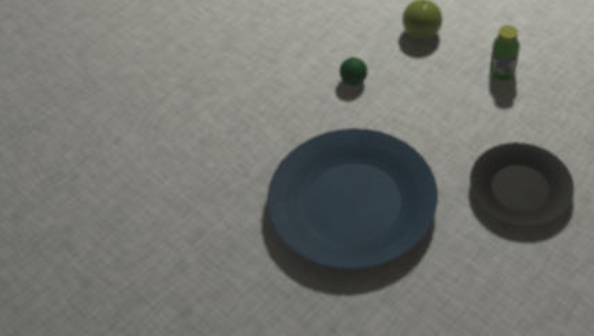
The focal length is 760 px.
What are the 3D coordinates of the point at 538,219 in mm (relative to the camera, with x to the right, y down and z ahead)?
(329, 71, 1022)

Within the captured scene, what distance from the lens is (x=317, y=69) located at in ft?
4.130

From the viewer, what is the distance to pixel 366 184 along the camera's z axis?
3.609 ft

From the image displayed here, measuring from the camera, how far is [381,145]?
3.690 feet

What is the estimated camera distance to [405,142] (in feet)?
3.654

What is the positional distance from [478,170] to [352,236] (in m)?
0.208

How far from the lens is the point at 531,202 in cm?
105.3

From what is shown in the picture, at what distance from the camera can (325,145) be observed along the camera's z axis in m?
1.134

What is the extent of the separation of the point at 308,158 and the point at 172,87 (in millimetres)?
286

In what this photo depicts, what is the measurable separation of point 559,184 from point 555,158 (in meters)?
0.043

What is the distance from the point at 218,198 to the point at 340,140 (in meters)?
0.198

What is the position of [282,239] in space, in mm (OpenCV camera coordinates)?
(-18, 94, 1034)

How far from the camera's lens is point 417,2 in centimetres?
124.7

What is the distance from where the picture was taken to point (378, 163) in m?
1.118
